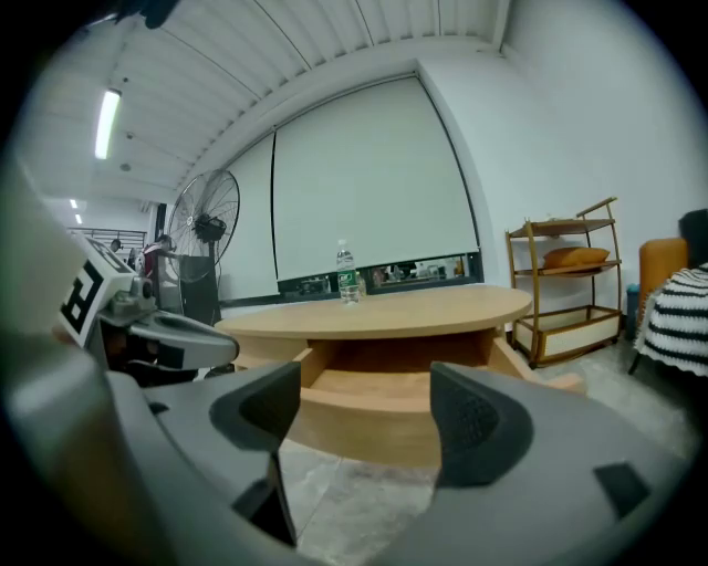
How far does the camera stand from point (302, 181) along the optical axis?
146.0 cm

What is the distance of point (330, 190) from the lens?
137.3 centimetres

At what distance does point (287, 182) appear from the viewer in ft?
4.996

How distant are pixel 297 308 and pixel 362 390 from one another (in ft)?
1.608

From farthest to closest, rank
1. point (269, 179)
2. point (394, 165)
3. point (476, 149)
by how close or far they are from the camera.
point (269, 179), point (394, 165), point (476, 149)

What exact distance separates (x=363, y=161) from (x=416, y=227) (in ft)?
2.445

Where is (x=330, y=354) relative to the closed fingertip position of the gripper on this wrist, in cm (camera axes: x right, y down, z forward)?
(-6.1, 11.5, 26.8)

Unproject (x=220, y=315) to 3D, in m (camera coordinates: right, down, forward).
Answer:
(-0.963, 0.227, 0.963)

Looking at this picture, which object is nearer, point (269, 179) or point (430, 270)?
point (430, 270)

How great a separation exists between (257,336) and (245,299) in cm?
188.3

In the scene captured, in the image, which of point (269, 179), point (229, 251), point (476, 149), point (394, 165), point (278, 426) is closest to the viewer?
point (278, 426)

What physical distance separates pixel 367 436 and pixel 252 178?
2.539 meters

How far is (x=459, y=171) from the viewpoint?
103.3 centimetres

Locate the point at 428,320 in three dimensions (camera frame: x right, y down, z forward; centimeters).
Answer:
(11.8, 6.3, 27.0)

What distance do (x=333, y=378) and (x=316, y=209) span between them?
1.444m

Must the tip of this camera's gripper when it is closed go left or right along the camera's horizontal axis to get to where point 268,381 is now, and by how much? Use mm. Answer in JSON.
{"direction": "left", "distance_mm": 30}

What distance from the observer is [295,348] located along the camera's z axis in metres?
0.345

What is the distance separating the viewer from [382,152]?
1.206 meters

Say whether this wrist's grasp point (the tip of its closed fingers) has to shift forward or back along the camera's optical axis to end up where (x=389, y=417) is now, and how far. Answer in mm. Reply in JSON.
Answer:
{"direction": "forward", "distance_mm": 23}

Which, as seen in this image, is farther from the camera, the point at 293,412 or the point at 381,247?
the point at 381,247

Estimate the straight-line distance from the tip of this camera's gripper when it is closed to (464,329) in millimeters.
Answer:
201

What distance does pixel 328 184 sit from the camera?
1376 mm

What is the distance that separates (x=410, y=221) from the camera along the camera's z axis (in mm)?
1182

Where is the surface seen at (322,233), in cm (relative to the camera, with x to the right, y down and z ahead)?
(-32.1, -43.1, 141.6)

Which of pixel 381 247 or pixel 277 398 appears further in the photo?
pixel 381 247

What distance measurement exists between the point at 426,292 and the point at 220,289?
261.8cm

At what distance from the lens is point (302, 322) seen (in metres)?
0.389
